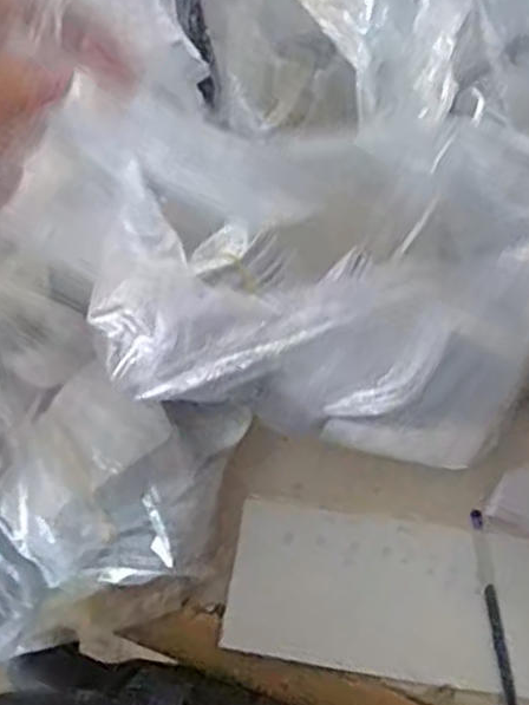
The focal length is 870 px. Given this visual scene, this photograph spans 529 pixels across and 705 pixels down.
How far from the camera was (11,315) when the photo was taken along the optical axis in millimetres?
499

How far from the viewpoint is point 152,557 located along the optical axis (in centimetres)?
51.3

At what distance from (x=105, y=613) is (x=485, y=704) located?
0.248 metres

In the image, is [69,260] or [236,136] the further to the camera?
[236,136]

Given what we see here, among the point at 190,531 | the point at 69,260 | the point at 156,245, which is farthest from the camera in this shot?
the point at 190,531

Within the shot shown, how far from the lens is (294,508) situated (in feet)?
1.881

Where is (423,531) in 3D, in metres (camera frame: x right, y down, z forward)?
(0.106, 0.120, 0.570)

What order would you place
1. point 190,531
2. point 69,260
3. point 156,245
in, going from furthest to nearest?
1. point 190,531
2. point 69,260
3. point 156,245

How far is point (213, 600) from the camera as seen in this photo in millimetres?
569

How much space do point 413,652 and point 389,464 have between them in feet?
0.402

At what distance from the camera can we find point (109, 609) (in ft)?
1.839

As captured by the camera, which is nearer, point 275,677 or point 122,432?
point 122,432

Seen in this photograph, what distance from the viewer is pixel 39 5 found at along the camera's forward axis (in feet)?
1.051

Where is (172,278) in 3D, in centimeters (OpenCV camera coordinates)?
(-4.3, -3.5, 42.6)

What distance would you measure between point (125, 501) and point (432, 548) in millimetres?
208

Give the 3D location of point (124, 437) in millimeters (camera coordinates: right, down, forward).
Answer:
(-75, 47, 482)

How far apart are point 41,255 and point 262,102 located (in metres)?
0.192

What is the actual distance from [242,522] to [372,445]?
12.0 centimetres

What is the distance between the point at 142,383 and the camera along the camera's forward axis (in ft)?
1.506

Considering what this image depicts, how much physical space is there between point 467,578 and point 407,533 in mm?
48

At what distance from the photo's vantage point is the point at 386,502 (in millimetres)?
574

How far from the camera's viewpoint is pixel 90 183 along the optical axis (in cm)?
44.6

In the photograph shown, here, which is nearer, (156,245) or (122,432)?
(156,245)
